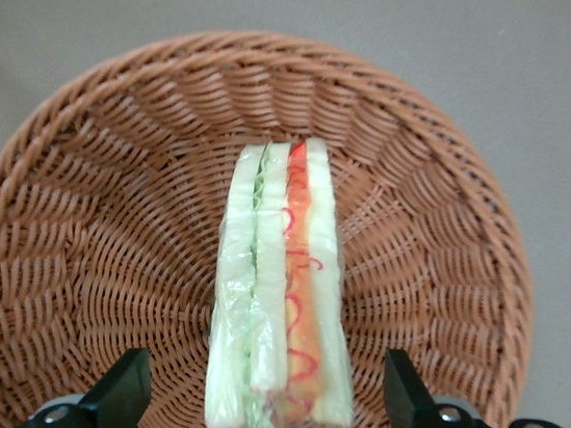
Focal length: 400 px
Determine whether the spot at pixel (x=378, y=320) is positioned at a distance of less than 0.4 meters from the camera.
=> Yes
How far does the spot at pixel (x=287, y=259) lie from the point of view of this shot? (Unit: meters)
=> About 0.163 meters
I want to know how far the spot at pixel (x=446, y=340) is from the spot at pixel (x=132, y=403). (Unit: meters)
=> About 0.173 meters
